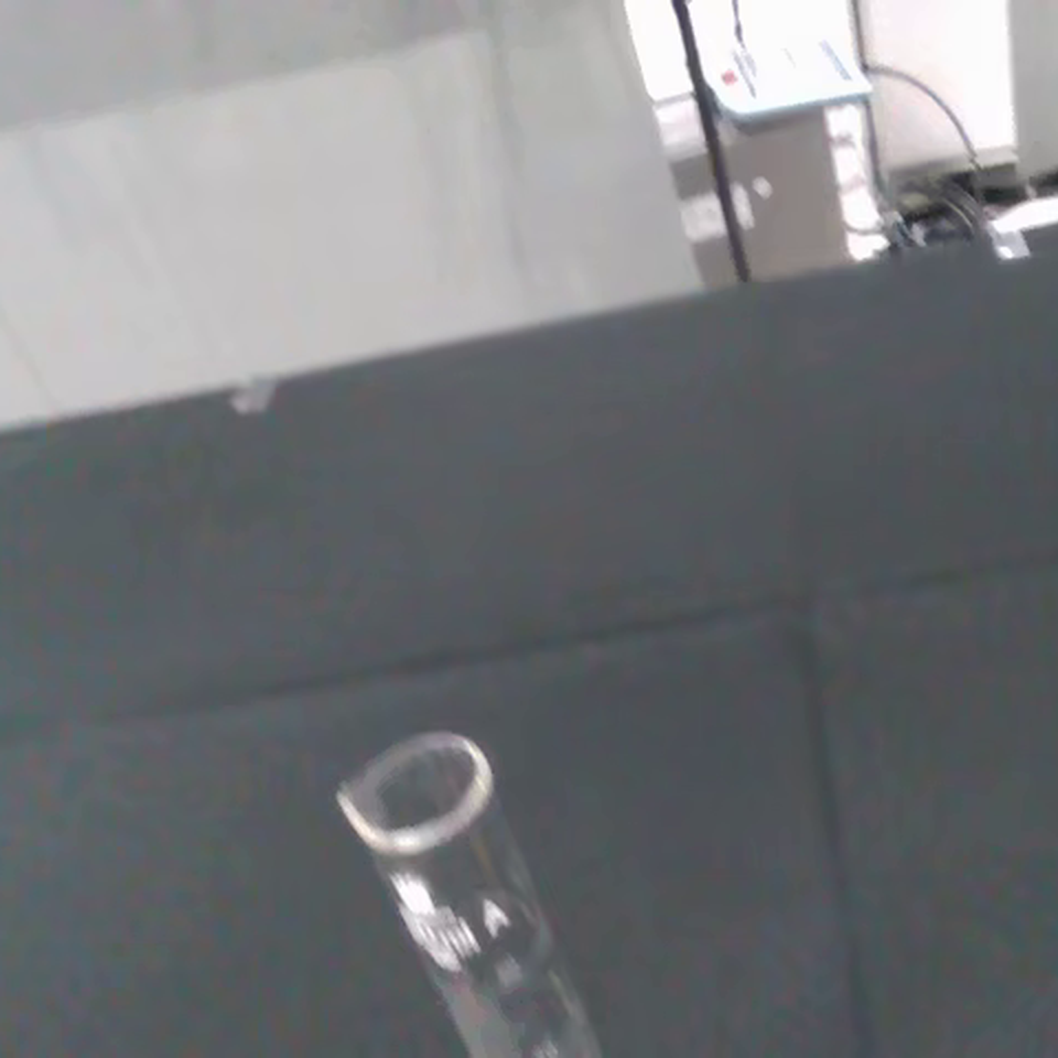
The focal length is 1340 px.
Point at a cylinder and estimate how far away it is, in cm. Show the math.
Location: (463, 926)
Opposite edges: (410, 934), (535, 885)
Apparent span = √((535 - 410)² + (934 - 885)²) = 134 px
True span ≈ 2.6 cm
Distance from the camera = focal length × true span / apparent span = 1340 × 2.6 / 134 = 26.0 cm
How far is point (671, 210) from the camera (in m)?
1.979
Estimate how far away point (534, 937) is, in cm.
28.1
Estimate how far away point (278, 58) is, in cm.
172.9
